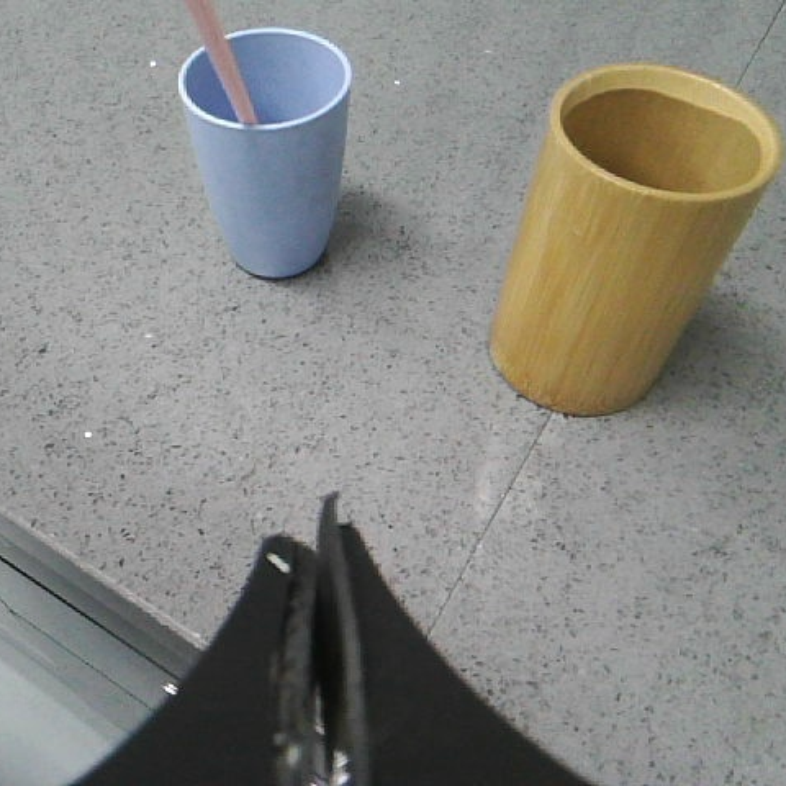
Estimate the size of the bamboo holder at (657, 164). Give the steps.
Physical size ≈ 14.7 cm
Edge pixels: (518, 388), (700, 75)
Size in pixels = √((700 − 518)² + (388 − 75)²) = 362 px
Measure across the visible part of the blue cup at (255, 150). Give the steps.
Physical size ≈ 6.8 cm
Edge pixels: (194, 145), (340, 159)
Size in pixels = √((340 − 194)² + (159 − 145)²) = 147 px
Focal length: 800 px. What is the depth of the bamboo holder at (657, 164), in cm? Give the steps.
Distance from the camera = focal length × physical size ÷ size in pixels = 800 × 14.7 ÷ 362 = 32.5 cm
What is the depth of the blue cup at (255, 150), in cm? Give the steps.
Distance from the camera = focal length × physical size ÷ size in pixels = 800 × 6.8 ÷ 147 = 37.0 cm
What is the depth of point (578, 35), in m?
0.574
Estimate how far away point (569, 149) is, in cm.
29.0
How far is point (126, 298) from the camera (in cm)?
42.9
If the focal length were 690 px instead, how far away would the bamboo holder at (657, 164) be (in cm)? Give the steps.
Distance from the camera = focal length × physical size ÷ size in pixels = 690 × 14.7 ÷ 362 = 28.0 cm
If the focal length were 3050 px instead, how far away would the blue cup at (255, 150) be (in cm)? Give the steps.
Distance from the camera = focal length × physical size ÷ size in pixels = 3050 × 6.8 ÷ 147 = 141.1 cm
